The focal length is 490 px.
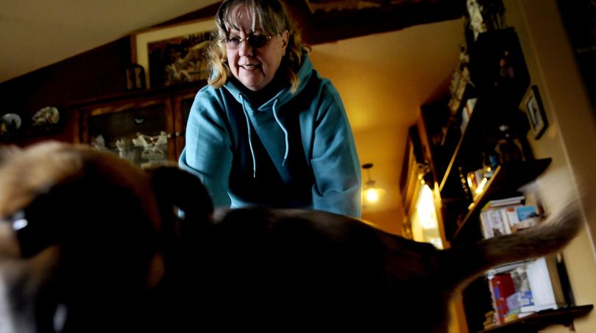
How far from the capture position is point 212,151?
1039 millimetres

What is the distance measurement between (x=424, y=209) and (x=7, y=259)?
481 centimetres

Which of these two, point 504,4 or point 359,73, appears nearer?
point 504,4

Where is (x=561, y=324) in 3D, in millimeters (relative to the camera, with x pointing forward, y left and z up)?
(2115, -1137, -684)

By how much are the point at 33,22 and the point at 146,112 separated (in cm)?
91

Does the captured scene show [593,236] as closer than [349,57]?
Yes

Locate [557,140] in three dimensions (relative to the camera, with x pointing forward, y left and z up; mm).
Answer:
(2043, -1083, 111)

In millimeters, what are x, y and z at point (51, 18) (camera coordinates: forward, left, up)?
(3062, 1545, 926)

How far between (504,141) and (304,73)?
1812 mm

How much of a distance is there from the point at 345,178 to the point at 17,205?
2.24ft

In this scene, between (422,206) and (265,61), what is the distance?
14.0 feet

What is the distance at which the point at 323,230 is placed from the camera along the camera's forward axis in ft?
1.93

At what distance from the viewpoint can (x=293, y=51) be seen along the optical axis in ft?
3.87

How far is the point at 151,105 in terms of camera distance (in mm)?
3004

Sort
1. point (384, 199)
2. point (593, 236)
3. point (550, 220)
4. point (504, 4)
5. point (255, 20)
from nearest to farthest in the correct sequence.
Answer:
1. point (550, 220)
2. point (255, 20)
3. point (593, 236)
4. point (504, 4)
5. point (384, 199)

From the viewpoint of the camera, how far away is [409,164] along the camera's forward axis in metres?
5.21

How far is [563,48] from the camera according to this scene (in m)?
2.09

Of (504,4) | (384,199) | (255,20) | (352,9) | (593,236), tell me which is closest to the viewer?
(255,20)

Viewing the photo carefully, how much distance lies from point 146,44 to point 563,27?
261 cm

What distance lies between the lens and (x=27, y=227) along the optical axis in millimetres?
432

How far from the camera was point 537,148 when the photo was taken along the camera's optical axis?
2.31 metres

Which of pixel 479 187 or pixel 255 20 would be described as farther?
pixel 479 187

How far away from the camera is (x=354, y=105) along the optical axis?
407 cm
